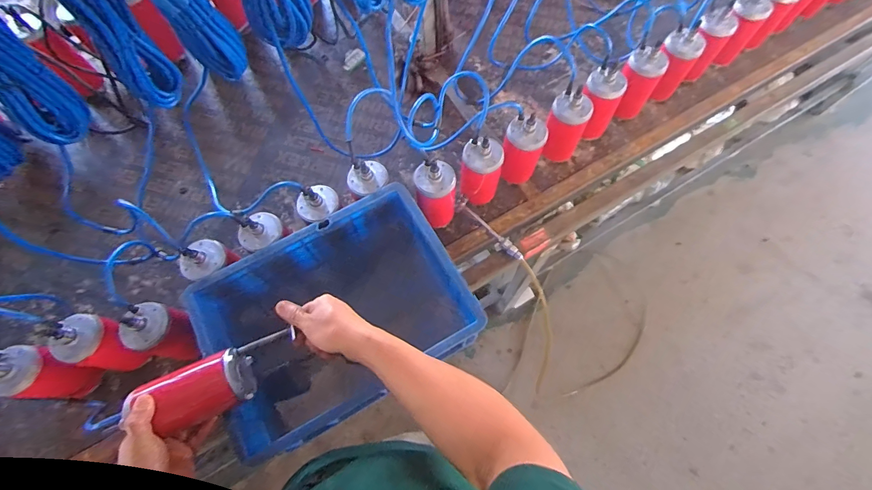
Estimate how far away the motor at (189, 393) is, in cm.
51.2
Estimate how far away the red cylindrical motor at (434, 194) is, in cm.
75.5
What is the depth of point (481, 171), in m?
0.734
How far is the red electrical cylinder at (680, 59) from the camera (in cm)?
88.2
